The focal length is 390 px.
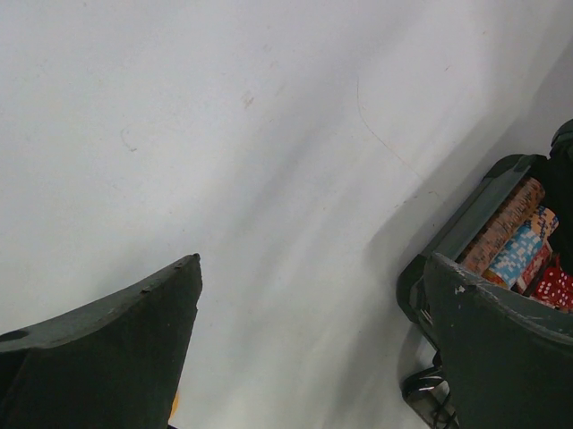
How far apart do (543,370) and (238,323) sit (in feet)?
0.907

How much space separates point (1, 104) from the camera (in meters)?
0.249

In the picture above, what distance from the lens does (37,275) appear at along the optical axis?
0.266 meters

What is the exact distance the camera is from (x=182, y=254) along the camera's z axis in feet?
0.984

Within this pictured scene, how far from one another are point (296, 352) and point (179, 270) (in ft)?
0.813

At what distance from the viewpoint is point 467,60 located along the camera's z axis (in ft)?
1.271

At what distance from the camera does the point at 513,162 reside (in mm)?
388

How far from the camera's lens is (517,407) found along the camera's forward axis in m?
0.077

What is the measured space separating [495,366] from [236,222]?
24.5 cm

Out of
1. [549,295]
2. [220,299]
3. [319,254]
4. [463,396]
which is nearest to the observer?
[463,396]

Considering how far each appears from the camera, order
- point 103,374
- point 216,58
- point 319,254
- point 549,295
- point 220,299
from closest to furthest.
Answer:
1. point 103,374
2. point 216,58
3. point 220,299
4. point 319,254
5. point 549,295

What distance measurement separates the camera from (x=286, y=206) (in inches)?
12.92

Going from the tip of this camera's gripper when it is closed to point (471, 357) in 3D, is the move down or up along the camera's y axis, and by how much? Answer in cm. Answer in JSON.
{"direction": "down", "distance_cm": 2.0}

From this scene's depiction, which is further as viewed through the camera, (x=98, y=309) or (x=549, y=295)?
(x=549, y=295)

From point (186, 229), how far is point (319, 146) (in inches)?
5.13

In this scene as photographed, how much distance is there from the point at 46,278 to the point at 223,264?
0.119m

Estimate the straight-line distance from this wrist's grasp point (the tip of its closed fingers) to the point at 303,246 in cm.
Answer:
19.0

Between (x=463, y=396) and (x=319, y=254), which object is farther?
(x=319, y=254)

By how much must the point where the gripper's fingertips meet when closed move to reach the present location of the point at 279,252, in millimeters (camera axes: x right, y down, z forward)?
(-15, 13, 182)

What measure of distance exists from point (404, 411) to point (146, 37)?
426 mm

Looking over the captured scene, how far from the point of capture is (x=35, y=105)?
25.6 centimetres

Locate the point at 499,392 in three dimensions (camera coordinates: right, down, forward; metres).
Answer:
(0.049, 0.042, 0.085)

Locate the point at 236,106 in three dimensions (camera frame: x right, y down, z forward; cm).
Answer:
(-3.8, -8.4, 30.3)

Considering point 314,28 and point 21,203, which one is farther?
point 314,28

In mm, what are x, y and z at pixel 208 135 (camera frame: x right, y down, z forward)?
(-59, -60, 297)

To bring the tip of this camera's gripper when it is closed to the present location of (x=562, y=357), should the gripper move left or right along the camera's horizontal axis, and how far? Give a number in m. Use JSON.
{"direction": "right", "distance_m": 0.038}

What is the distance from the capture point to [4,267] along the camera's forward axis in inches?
10.21
